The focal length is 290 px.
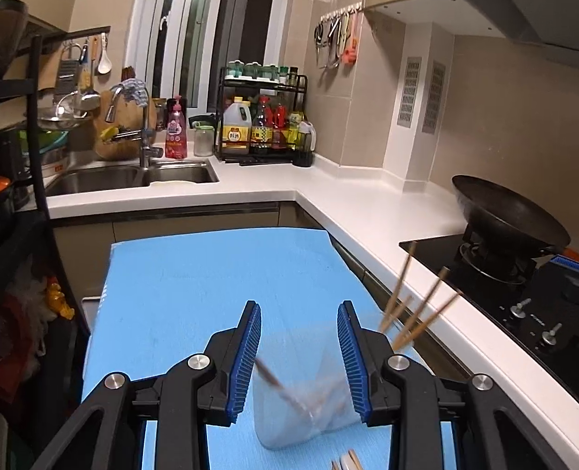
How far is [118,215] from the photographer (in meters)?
0.740

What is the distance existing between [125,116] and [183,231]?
1.809 ft

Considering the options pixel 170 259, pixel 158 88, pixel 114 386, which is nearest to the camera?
pixel 114 386

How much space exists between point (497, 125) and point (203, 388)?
43.19 inches

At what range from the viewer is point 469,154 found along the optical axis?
0.892 m

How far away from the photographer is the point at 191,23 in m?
1.068

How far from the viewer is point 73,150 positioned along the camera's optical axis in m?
0.997

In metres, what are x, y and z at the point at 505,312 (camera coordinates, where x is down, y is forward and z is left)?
(0.151, 0.423, -0.416)

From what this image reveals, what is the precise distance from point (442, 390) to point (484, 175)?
1.048 meters

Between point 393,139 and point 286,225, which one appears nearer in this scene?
point 286,225

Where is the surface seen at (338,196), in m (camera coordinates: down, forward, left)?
(-0.126, 0.921, -0.160)

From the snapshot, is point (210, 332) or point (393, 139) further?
point (393, 139)

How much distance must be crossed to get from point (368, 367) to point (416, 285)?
0.481 metres

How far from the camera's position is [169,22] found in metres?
1.026

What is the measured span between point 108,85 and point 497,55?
159.0 cm

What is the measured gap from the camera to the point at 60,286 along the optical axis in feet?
2.334

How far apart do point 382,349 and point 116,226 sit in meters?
0.868

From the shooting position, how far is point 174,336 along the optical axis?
402 mm

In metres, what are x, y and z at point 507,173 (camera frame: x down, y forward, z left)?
(-0.212, 0.745, -0.737)

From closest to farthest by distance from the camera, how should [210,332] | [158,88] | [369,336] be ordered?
[369,336] < [210,332] < [158,88]

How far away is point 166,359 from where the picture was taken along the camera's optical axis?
1.178ft

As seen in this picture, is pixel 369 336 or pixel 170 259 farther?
pixel 170 259

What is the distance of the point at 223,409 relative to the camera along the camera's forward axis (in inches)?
2.49
